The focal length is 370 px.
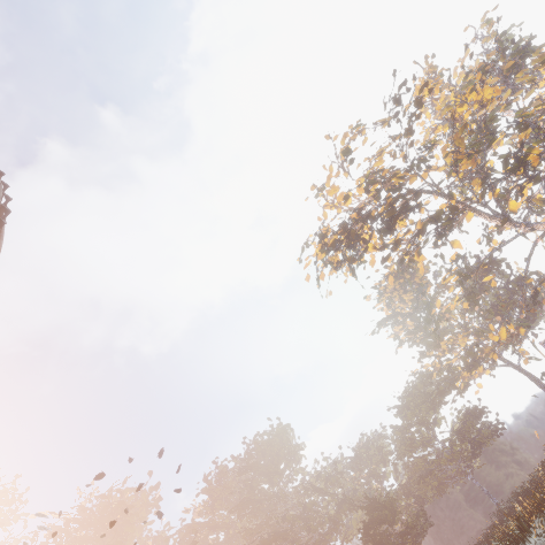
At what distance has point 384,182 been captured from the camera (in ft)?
94.5

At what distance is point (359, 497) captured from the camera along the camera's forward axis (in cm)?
4544

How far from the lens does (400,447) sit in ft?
172

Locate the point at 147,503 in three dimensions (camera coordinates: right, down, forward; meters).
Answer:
(-19.53, 36.59, 56.78)

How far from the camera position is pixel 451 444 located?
46.5 metres

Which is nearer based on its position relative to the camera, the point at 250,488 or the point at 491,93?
the point at 491,93

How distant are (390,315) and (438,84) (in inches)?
1219

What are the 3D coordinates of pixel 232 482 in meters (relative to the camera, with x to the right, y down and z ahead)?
(-6.70, 36.79, 62.43)

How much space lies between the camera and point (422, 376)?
48.8 meters

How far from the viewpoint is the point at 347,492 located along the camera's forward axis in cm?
4703

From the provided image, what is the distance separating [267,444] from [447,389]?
25450 mm

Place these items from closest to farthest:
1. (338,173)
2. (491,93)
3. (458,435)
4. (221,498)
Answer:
(338,173)
(491,93)
(458,435)
(221,498)

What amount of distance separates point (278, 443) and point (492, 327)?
3287 centimetres

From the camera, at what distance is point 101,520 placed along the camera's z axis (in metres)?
49.4

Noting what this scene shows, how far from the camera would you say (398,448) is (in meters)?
49.8

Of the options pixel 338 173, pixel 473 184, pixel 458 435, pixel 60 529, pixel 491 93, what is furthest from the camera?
pixel 60 529

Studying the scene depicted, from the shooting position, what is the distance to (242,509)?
49313mm

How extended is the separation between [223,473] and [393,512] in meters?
42.1

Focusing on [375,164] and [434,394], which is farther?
[434,394]

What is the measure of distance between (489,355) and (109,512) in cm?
5658

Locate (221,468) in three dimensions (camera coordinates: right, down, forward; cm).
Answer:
(-967, 3820, 6959)

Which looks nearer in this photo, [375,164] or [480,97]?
[375,164]

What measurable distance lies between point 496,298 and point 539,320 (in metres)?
7.68
